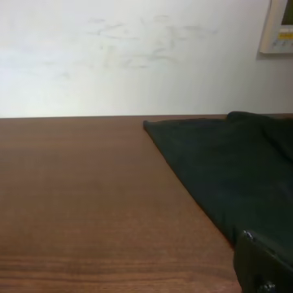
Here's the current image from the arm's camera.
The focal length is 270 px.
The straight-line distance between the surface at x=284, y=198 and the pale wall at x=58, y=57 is 48.7 cm.
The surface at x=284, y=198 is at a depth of 39.8 cm.
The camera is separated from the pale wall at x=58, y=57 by 54.5 cm.
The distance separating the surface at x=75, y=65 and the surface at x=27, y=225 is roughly 36.9 cm.
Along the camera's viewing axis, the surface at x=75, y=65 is 56.0 cm out.
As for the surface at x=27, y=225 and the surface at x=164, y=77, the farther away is the surface at x=164, y=77.
